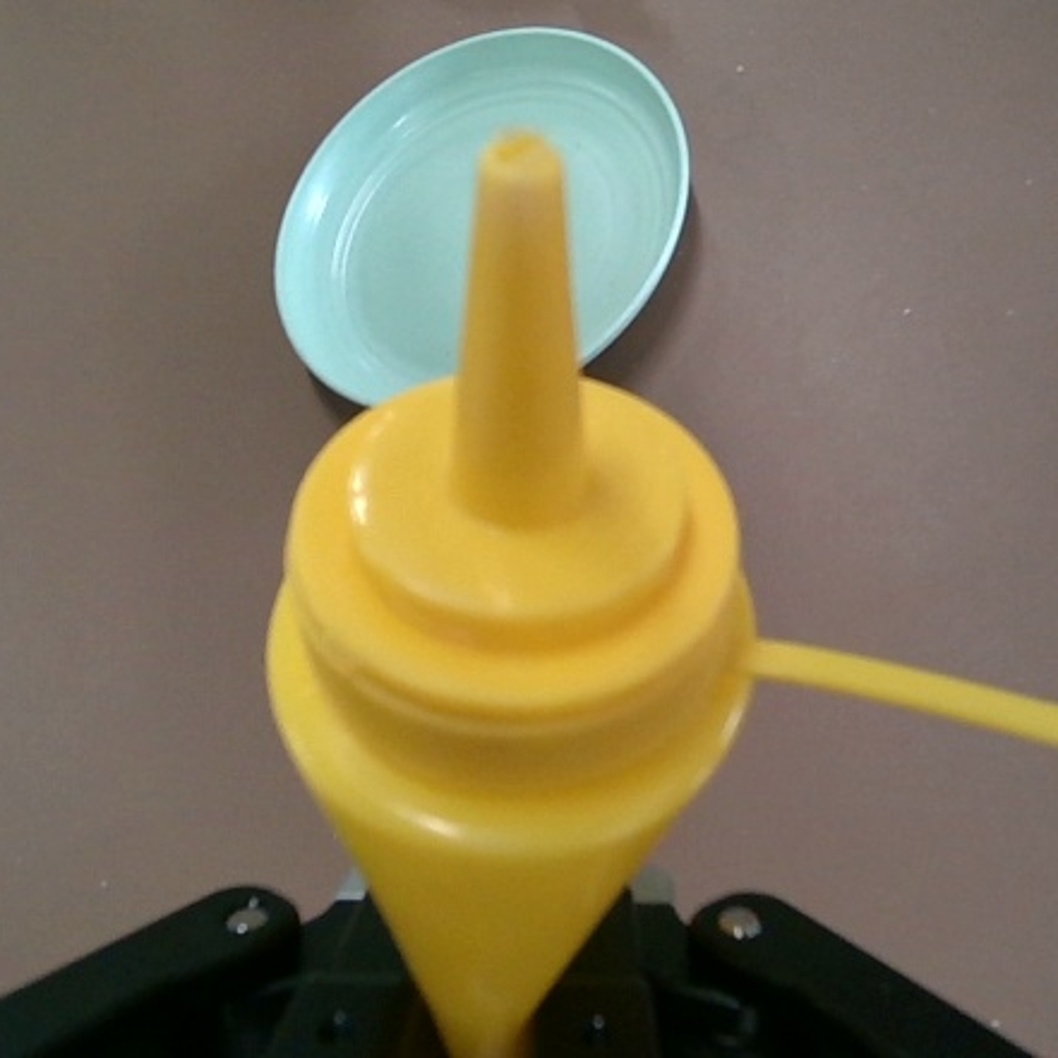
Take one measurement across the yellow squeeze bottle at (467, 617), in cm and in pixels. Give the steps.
Real span ≈ 5.0 cm
Opposite edges: (277, 714), (724, 487)
Span in pixels = √((724 - 277)² + (714 - 487)²) = 501 px
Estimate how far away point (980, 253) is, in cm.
35.8
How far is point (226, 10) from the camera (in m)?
0.556
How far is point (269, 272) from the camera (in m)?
0.472
